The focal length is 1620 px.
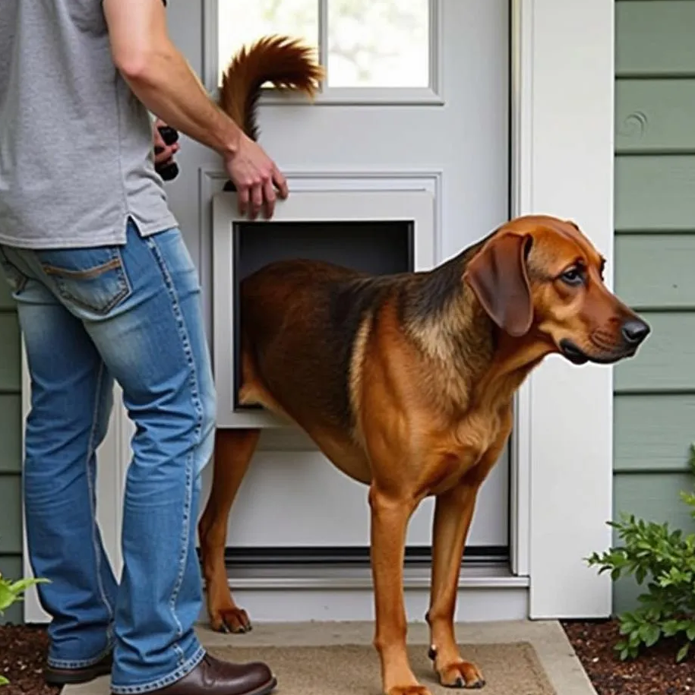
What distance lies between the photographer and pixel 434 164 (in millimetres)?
4022

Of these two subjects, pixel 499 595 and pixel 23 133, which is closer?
pixel 23 133

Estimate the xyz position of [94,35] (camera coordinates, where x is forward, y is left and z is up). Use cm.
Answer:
(306, 48, 59)

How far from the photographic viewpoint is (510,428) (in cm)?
348

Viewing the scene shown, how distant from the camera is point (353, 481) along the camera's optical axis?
410 cm

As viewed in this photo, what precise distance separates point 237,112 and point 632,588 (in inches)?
59.8

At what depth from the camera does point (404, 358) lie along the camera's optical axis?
3351 millimetres

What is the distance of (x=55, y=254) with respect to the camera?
3098 millimetres

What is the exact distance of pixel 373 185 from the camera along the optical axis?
13.1 ft

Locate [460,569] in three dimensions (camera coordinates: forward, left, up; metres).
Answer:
(3.90, -0.27, -0.54)

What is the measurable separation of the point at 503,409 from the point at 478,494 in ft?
2.45

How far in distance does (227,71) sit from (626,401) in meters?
1.26

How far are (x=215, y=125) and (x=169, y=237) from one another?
0.81ft

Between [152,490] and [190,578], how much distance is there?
0.22 meters

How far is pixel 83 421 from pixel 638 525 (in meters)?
1.33

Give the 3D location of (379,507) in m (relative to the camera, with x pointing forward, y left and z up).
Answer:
(3.36, -0.07, -0.33)

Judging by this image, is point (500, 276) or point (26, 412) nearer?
point (500, 276)

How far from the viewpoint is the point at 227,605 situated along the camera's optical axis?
3.92m

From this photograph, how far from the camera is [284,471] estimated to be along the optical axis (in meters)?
4.13

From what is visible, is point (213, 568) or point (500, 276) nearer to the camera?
point (500, 276)

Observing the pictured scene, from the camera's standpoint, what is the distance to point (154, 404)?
3193mm
